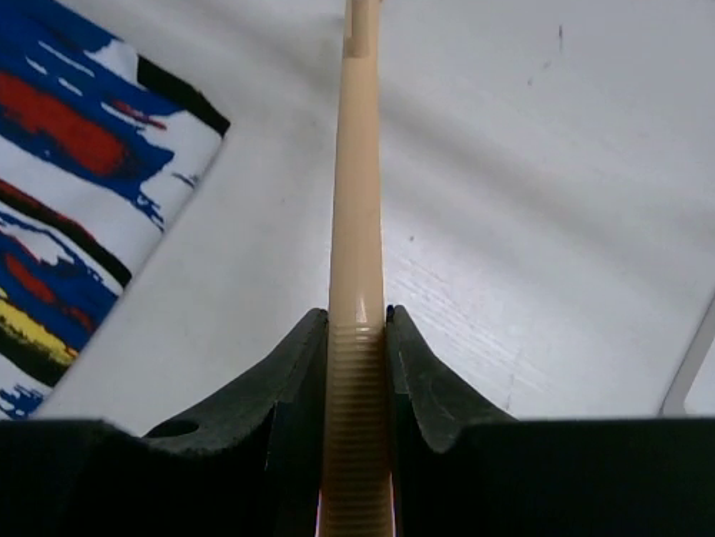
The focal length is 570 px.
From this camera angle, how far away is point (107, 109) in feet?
1.117

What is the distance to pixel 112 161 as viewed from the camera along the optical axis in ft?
1.094

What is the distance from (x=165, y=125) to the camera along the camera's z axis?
33.5 centimetres

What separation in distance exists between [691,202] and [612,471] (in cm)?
45.0

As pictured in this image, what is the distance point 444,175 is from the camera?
38.6 cm

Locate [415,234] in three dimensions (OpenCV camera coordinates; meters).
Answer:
(0.039, -0.023, 0.375)

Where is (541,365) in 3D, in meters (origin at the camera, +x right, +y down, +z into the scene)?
(0.121, 0.064, 0.370)

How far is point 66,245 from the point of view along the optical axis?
1.019ft

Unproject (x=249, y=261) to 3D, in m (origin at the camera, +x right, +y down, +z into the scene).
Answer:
(-0.067, -0.005, 0.356)

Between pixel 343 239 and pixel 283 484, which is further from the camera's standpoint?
pixel 343 239

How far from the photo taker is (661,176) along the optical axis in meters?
0.411

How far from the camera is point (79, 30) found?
0.344 meters

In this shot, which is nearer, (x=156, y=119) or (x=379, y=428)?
(x=379, y=428)

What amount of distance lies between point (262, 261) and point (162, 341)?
0.076m

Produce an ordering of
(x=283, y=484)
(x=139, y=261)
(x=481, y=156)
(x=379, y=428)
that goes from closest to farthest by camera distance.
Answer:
(x=283, y=484) < (x=379, y=428) < (x=139, y=261) < (x=481, y=156)

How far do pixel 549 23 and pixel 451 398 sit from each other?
41.9cm

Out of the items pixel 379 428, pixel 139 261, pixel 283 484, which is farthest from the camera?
pixel 139 261

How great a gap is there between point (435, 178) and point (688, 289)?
0.657ft

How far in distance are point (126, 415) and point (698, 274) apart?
39.4cm

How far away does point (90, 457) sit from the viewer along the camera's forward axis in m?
0.034

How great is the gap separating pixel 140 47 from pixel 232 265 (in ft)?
0.522

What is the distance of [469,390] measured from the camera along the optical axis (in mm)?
91
